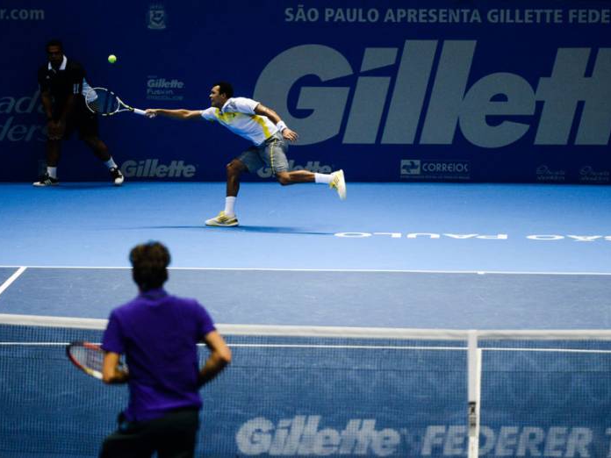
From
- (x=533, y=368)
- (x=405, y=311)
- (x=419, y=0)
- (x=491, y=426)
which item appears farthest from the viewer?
(x=419, y=0)

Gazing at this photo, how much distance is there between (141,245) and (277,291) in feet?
38.1

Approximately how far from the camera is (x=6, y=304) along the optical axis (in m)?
19.8

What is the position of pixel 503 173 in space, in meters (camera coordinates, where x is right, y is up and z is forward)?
(3.28, 0.92, 37.84)

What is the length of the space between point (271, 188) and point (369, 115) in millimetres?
2016

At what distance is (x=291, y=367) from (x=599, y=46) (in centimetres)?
2415

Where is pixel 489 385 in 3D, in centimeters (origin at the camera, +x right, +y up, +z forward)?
(102, -87, 1265)

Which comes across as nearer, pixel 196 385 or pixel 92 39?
pixel 196 385

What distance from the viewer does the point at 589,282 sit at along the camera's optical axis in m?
21.8

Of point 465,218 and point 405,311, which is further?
point 465,218

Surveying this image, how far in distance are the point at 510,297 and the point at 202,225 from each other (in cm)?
928

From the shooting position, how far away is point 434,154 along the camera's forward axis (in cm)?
3776

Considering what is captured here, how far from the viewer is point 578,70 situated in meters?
36.7

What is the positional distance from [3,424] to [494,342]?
16.3 feet

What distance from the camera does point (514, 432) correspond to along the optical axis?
12074mm

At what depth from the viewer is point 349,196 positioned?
34744 millimetres

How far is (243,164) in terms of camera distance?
27.9 m

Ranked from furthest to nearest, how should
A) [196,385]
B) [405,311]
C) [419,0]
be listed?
[419,0] > [405,311] > [196,385]

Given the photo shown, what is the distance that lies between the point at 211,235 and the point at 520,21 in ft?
35.7

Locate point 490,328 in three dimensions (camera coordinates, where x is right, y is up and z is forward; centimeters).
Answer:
(146, -79, 1800)

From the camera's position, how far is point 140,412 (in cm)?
900

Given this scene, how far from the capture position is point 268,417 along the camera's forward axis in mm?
12089

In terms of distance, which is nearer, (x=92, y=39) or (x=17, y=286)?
(x=17, y=286)
